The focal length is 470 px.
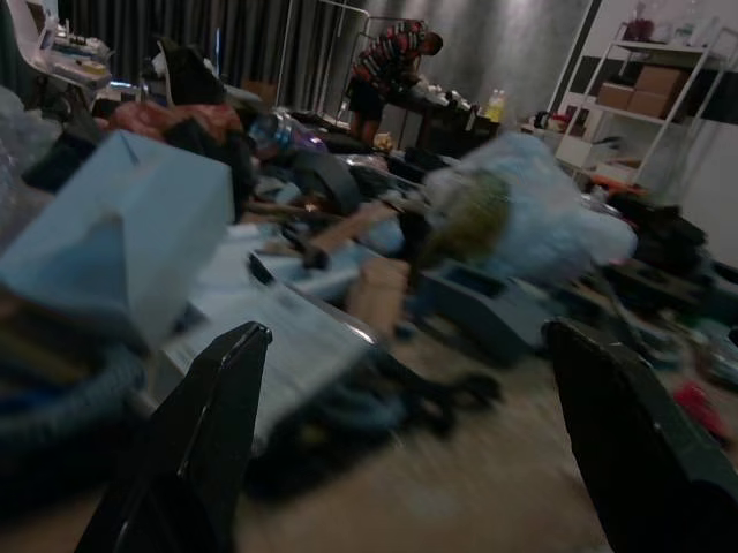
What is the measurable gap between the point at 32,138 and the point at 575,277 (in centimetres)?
45.9

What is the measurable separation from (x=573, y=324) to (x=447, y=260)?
0.996 ft

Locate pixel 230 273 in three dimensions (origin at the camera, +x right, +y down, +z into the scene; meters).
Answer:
(-0.103, 0.000, 0.332)

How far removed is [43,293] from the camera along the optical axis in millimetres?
225

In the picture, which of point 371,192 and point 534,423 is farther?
point 371,192

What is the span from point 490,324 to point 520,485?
0.127 meters

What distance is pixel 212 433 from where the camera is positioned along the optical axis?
2.90 inches

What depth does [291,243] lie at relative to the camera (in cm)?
40.5

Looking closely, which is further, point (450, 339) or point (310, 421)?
point (450, 339)

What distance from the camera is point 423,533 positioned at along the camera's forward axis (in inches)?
7.92

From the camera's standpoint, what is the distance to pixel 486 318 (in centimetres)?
34.5

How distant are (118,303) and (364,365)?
5.08 inches

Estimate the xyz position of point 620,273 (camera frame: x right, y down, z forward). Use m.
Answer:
(0.278, 0.000, 0.532)

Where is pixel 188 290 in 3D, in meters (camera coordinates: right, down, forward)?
(-0.115, 0.011, 0.287)

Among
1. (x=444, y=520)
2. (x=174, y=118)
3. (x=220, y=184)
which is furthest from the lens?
(x=174, y=118)

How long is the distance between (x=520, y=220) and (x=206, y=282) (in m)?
0.262

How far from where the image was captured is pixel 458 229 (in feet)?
1.312

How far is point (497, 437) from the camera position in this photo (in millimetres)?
267

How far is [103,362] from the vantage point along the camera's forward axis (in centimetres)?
22.6

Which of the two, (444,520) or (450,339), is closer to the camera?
(444,520)

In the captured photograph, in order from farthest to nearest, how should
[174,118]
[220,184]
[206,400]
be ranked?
[174,118] → [220,184] → [206,400]

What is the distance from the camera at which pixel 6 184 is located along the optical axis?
0.291 m

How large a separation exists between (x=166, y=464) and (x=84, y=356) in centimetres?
20.0
